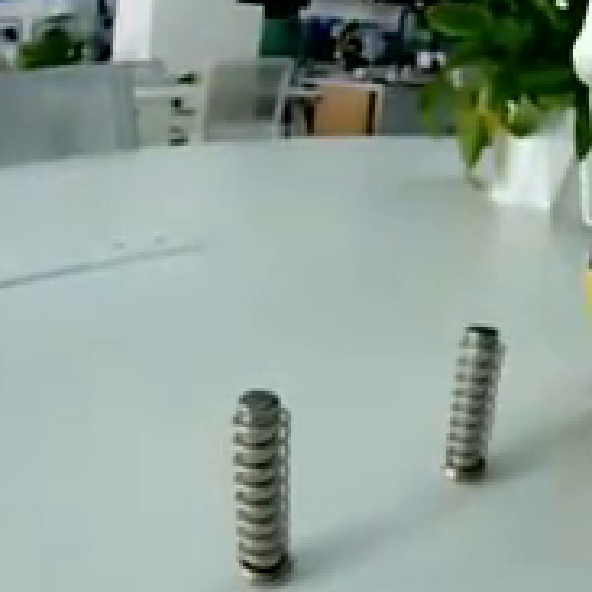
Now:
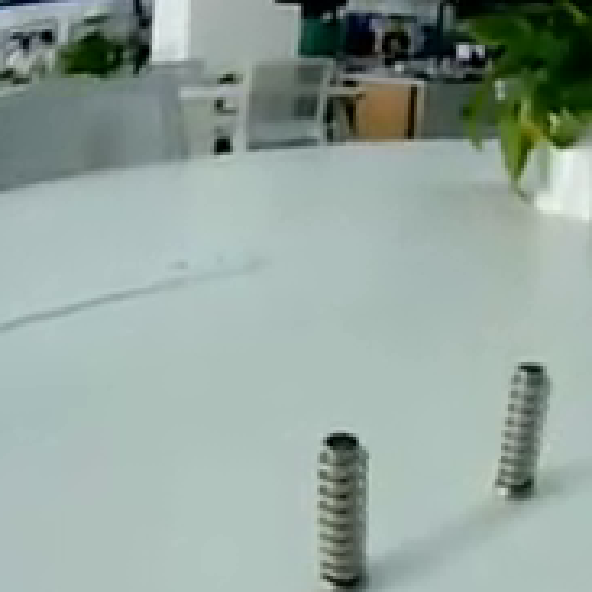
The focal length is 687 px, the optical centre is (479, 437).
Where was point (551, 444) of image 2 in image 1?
[504, 423]
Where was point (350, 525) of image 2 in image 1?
[272, 501]
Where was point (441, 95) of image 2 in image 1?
[400, 98]
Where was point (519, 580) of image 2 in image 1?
[469, 568]
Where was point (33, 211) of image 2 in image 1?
out of view
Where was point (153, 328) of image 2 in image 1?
[89, 307]
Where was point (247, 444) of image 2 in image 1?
[177, 422]
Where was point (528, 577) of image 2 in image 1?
[480, 564]
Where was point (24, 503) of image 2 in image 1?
out of view
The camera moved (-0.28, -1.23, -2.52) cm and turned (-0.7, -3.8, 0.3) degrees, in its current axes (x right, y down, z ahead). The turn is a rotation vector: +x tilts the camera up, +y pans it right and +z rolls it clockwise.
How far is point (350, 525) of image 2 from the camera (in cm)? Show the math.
Match in image 1: (272, 501)
Lens distortion: too large to triangulate
Depth ≈ 21.7 cm
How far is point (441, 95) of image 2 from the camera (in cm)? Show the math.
Match in image 1: (400, 98)
Lens distortion: too large to triangulate
Depth ≈ 411.5 cm
